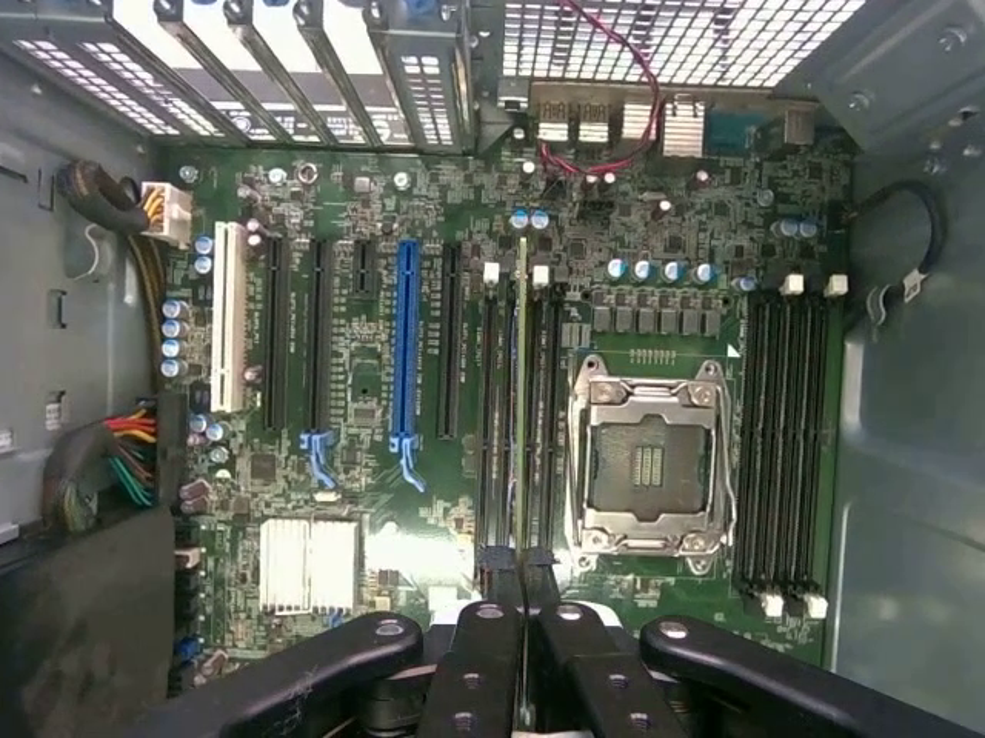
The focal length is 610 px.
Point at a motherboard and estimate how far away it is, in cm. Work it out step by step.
Pixel: (439, 360)
Edge pixels: (191, 408), (837, 392)
Size in the image = √((837 − 191)² + (408 − 392)²) = 646 px
True size ≈ 30.6 cm
Depth = focal length × true size / size in the image = 610 × 30.6 / 646 = 28.9 cm
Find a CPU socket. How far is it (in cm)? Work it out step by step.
Pixel: (648, 438)
Edge pixels: (649, 554), (652, 379)
Size in the image = √((652 − 649)² + (554 − 379)²) = 175 px
True size ≈ 8.3 cm
Depth = focal length × true size / size in the image = 610 × 8.3 / 175 = 28.9 cm
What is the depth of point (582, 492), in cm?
28.6
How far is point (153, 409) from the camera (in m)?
0.26
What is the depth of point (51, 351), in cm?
22.4
